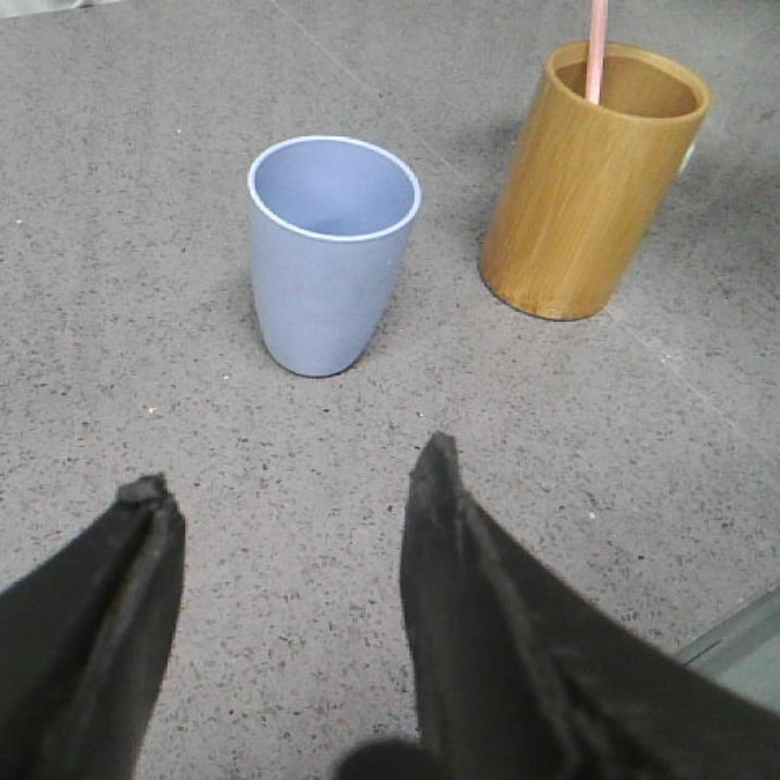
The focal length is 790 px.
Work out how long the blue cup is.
About 0.118 m

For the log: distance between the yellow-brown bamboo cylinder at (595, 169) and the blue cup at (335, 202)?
About 0.129 m

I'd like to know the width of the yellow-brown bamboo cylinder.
About 0.079 m

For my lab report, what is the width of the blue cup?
About 0.068 m

